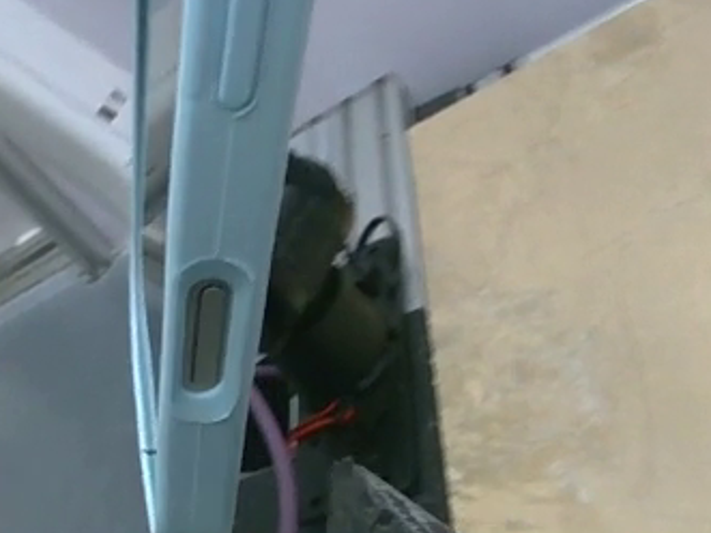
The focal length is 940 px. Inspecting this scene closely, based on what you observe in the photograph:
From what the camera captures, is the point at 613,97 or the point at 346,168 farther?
the point at 346,168

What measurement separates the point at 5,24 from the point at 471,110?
35.4 centimetres

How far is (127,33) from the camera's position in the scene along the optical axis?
0.72 metres

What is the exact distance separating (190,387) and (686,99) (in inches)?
20.23

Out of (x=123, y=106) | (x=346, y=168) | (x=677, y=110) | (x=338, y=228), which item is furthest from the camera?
(x=346, y=168)

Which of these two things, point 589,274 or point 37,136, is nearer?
point 37,136

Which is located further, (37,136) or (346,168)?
(346,168)

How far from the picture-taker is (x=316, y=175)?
1.541ft

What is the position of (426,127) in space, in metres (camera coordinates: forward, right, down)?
(0.705, 0.046, -0.097)

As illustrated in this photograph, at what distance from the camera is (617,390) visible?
1.505 feet

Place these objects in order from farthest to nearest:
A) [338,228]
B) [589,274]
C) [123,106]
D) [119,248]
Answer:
[119,248]
[589,274]
[338,228]
[123,106]

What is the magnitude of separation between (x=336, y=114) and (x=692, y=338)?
15.62 inches

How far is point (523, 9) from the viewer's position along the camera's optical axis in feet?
2.40

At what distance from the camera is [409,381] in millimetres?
521

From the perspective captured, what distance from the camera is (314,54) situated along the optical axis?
0.76m

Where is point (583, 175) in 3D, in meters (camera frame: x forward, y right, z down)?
(0.577, 0.125, -0.050)

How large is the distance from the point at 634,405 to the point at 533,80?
294mm

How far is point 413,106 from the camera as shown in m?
0.77

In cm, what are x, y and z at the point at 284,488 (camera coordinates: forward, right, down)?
(49.7, -3.8, 11.9)

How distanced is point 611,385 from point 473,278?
124 mm

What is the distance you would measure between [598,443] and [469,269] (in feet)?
0.52

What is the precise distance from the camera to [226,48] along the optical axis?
3.66 inches

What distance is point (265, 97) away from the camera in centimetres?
9.6
